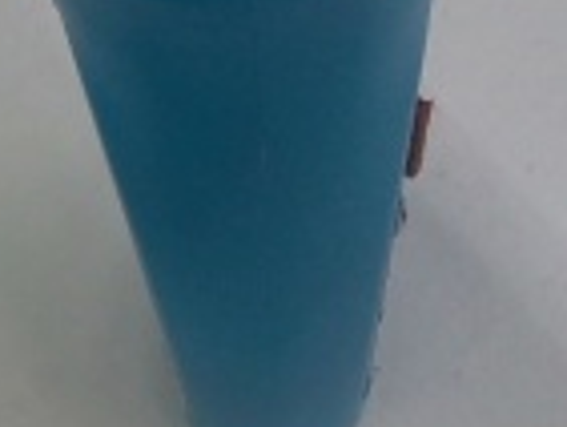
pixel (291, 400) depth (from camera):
16.2 cm
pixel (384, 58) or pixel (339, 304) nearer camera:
pixel (384, 58)
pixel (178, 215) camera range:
11.2 cm
